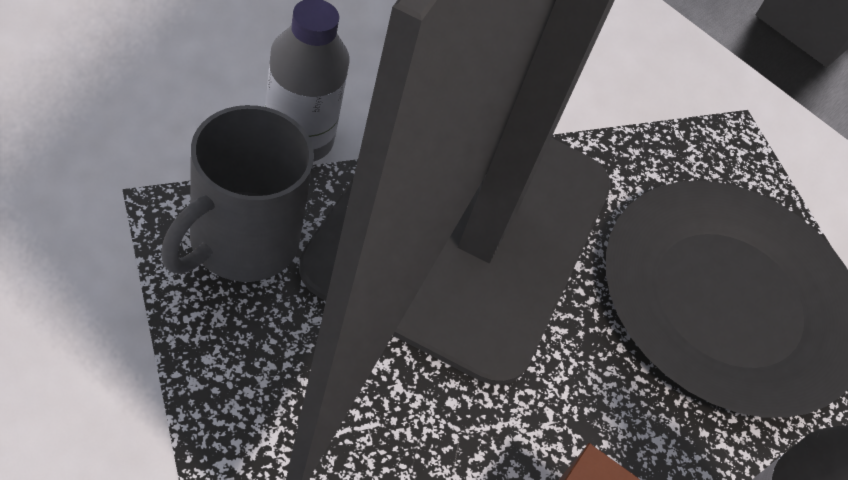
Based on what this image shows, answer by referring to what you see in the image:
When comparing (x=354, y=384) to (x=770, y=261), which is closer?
(x=354, y=384)

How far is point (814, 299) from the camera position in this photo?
2.448 ft

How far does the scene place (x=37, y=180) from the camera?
0.683 m

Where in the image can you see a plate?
(732, 297)

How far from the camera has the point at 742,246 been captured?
767 mm

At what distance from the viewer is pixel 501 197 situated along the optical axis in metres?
0.649

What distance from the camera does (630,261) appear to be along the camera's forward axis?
0.727 metres

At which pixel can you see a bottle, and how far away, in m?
(310,72), 0.664 m

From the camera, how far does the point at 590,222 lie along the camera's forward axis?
29.25 inches

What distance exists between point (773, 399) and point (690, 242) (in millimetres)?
135

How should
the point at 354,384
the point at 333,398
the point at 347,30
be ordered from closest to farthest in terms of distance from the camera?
the point at 333,398
the point at 354,384
the point at 347,30

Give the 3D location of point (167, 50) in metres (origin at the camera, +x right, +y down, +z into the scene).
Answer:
(-0.196, -0.145, 0.772)

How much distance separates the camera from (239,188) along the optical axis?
701mm

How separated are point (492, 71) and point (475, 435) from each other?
0.951 feet

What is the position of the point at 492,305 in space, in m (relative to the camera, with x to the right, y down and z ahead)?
(0.047, 0.044, 0.685)

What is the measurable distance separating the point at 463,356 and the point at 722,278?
0.717ft

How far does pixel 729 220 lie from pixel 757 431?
6.73 inches

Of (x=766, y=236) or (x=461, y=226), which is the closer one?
(x=461, y=226)

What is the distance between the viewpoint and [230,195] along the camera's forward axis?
594 millimetres
